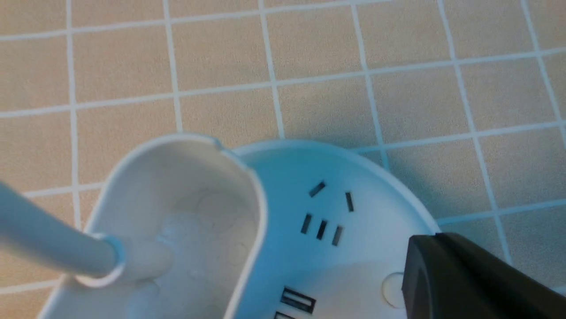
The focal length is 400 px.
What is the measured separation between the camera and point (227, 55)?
7.36 inches

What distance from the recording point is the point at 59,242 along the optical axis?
69 millimetres

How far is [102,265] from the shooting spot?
85mm

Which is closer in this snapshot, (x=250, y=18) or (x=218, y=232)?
(x=218, y=232)

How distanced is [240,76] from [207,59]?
18mm

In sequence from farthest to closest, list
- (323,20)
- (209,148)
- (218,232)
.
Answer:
(323,20) → (218,232) → (209,148)

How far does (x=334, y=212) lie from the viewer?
144 millimetres

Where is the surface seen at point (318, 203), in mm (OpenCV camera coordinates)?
(12, 14, 144)

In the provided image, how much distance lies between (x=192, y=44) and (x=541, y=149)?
17.1 centimetres

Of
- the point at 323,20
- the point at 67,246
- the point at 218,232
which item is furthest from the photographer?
the point at 323,20

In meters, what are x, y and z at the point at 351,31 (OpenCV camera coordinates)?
(0.032, -0.064, 0.194)

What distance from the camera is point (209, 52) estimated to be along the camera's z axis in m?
0.187

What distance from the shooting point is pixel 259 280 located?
0.451 feet

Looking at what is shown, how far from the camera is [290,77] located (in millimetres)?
187

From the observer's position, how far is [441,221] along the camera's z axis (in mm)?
178

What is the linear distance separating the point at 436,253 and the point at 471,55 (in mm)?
131

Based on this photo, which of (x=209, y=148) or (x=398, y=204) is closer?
(x=209, y=148)

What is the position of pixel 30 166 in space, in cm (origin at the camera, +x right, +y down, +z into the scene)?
(-10.8, 0.1, 17.0)

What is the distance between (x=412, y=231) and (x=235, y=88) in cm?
9.9

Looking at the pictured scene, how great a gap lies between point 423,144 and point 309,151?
0.216 feet

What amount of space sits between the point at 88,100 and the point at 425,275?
6.12 inches

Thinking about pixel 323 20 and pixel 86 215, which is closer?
pixel 86 215

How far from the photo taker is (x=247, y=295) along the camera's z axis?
0.446ft
